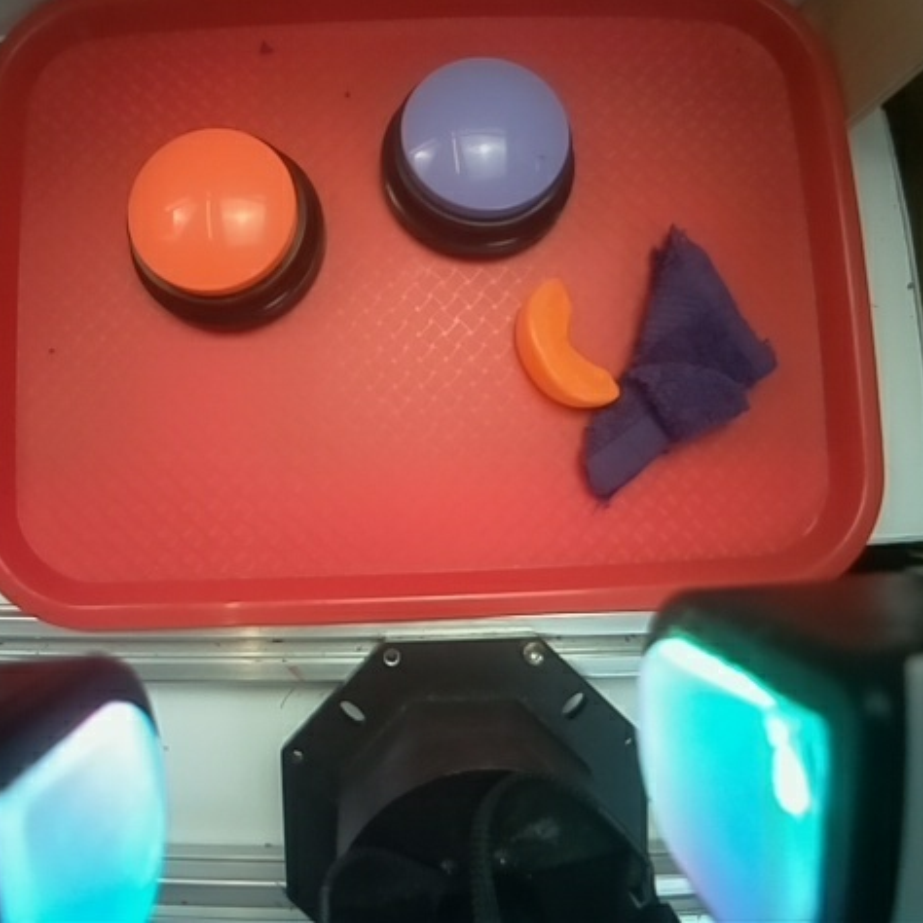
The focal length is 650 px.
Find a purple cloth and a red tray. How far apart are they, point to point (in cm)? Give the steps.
Purple cloth: at (676, 365), depth ~ 27.1 cm
Red tray: at (402, 553), depth ~ 28.7 cm
Offset across the image ~ 14.3 cm
Depth offset = 28.7 - 27.1 = 1.6 cm
Total distance = sqrt(offset across the image**2 + depth offset**2) = sqrt(14.3**2 + 1.6**2) = 14.4 cm
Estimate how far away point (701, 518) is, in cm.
28.9
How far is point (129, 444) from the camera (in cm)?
28.7
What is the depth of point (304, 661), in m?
0.285
